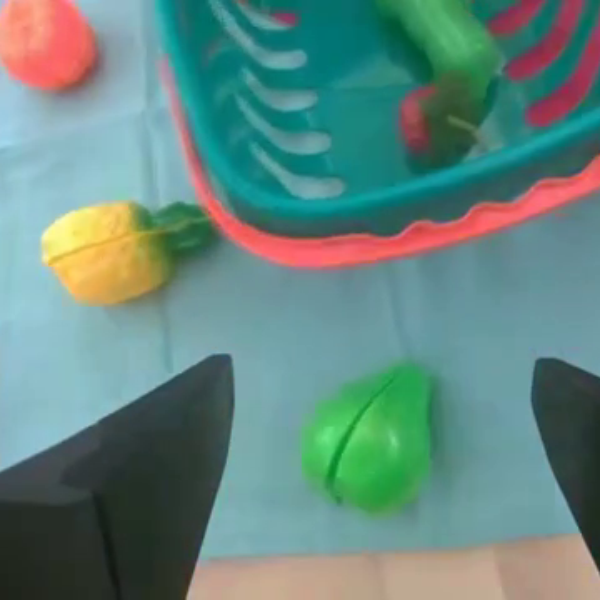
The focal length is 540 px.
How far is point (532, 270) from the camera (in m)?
0.233
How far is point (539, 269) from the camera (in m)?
0.233
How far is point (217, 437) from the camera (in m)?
0.093
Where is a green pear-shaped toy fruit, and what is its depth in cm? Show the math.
Location: (365, 440)
Endpoints: (364, 376), (368, 510)
Size in the image = sqrt((368 - 364)**2 + (510 - 376)**2) = 134 px
True size ~ 5.0 cm
Depth = focal length * true size / size in the image = 540 * 5.0 / 134 = 20.1 cm
